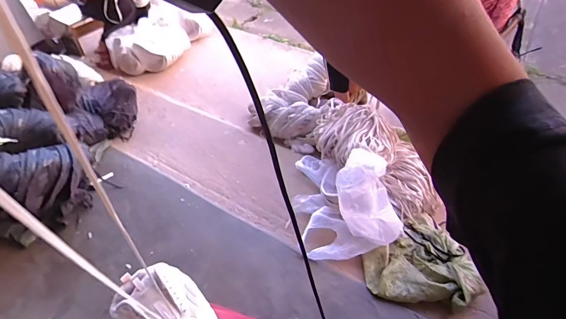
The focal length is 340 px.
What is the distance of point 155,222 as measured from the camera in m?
1.231

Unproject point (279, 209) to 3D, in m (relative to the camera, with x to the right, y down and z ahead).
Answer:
(-0.012, 0.185, 1.272)

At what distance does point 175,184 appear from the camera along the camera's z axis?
1.360 meters

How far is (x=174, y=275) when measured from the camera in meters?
0.613

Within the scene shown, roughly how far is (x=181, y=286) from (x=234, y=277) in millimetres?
474

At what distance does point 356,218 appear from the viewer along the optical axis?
1065 mm

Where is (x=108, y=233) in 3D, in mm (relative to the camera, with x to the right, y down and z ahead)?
(-640, 271, 1251)

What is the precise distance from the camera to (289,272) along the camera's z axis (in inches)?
42.54

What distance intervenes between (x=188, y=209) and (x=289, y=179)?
0.403 meters

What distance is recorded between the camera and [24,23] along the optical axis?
1976 millimetres

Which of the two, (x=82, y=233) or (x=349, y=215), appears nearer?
(x=349, y=215)

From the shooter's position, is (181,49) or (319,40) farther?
(181,49)

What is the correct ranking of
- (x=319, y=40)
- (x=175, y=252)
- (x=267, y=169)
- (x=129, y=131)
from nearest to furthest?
(x=319, y=40) < (x=175, y=252) < (x=267, y=169) < (x=129, y=131)

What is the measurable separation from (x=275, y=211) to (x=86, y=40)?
1619mm

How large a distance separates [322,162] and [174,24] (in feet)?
4.639

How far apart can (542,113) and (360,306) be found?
92.5 centimetres

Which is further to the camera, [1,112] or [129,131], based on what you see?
[129,131]

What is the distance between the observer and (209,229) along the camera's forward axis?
119.4 cm

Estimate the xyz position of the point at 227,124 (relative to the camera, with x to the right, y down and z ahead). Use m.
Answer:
(-0.256, -0.163, 1.580)

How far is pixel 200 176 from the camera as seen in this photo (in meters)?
1.401

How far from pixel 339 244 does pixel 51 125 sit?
106.1cm

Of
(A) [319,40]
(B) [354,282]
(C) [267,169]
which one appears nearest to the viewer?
(A) [319,40]

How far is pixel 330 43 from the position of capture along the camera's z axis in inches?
8.15
